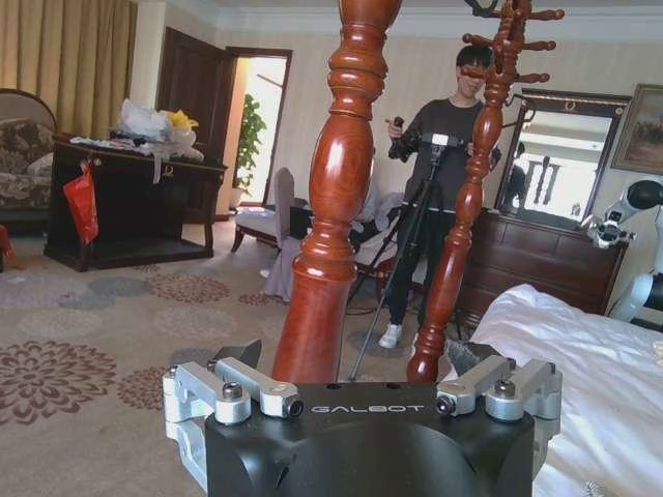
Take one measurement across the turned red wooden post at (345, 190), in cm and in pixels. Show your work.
True span ≈ 7.1 cm
Endpoints: (309, 184), (365, 194)
Span in the image = sqrt((365 - 309)^2 + (194 - 184)^2) = 57 px
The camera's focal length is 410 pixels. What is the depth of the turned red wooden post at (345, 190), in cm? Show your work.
Distance = focal length * true span / span in the image = 410 * 7.1 / 57 = 51.1 cm
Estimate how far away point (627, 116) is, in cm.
298.3
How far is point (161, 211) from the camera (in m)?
3.451
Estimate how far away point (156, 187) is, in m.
3.322
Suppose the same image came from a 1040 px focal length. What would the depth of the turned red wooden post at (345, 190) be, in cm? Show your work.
Distance = focal length * true span / span in the image = 1040 * 7.1 / 57 = 129.5 cm
